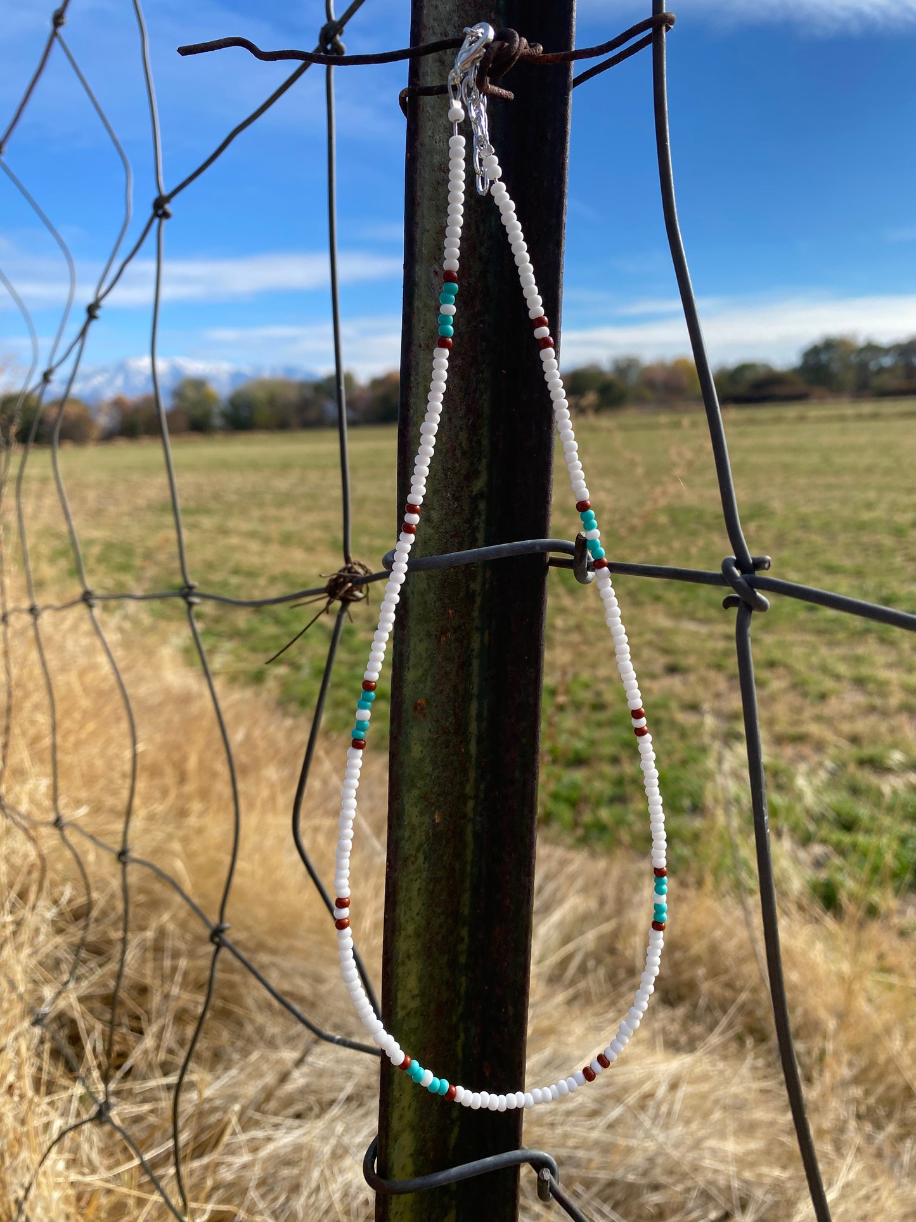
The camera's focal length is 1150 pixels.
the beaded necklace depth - 21 centimetres
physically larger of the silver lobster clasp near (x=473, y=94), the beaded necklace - the beaded necklace
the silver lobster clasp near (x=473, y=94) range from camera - 21 centimetres
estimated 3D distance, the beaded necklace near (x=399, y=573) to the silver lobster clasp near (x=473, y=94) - 9 centimetres
